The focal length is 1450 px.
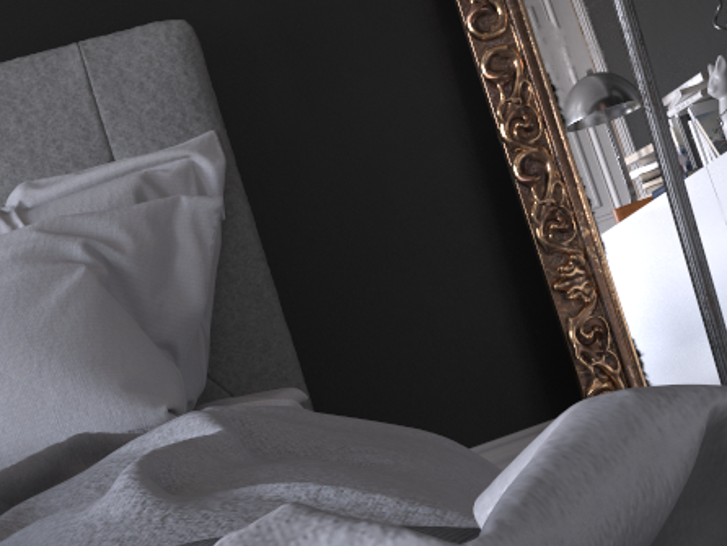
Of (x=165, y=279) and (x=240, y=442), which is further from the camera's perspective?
(x=165, y=279)

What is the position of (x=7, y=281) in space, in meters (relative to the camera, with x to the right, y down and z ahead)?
(-0.51, 0.01, 2.15)

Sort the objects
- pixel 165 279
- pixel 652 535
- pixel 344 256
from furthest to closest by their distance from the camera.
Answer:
pixel 344 256, pixel 165 279, pixel 652 535

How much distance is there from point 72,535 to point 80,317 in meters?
0.92

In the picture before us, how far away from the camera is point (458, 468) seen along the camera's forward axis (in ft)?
5.73

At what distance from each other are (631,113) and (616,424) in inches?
88.9

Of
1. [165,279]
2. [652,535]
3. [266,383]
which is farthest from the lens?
[266,383]

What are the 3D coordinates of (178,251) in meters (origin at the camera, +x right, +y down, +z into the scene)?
(-0.30, -0.03, 2.37)

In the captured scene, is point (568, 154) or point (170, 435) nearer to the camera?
point (170, 435)

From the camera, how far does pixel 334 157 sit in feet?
9.51

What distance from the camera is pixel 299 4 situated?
288cm

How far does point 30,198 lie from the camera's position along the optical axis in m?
2.59

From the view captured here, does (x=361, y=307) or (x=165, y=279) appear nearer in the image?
(x=165, y=279)

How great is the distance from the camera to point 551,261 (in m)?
2.80

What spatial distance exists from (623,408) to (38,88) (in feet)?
7.03

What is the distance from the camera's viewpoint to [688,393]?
69 centimetres

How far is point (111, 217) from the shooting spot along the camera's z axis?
2.31 metres

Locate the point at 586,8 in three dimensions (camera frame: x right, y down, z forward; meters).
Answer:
(0.44, -0.52, 2.85)

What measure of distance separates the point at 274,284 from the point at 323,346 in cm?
16

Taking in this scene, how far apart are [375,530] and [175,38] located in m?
2.20

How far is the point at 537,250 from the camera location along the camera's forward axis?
280 cm

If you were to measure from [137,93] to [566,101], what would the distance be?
0.82m

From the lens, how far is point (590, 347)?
278 centimetres
